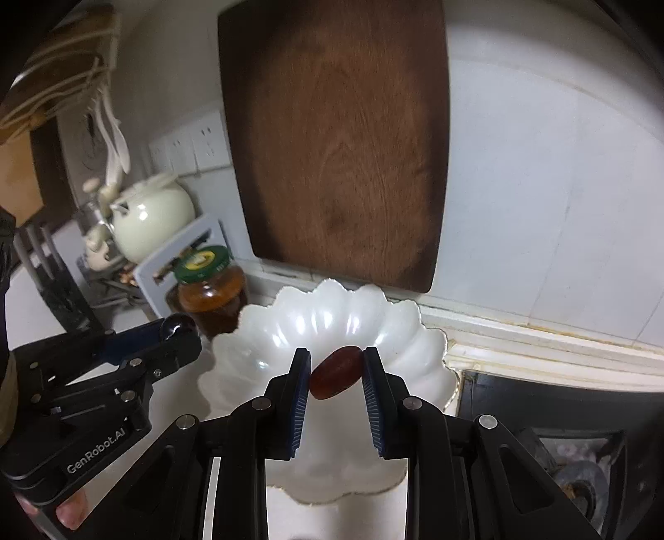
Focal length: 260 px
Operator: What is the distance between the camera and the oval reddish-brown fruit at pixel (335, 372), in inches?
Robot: 4.5 inches
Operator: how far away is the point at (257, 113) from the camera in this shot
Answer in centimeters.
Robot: 24.0 centimeters
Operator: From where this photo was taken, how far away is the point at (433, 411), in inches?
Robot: 2.7 inches
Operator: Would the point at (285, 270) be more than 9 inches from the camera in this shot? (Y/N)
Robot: Y
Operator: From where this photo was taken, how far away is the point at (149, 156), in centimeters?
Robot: 39.2 centimeters
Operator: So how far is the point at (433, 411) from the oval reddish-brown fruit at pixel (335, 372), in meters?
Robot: 0.055 meters
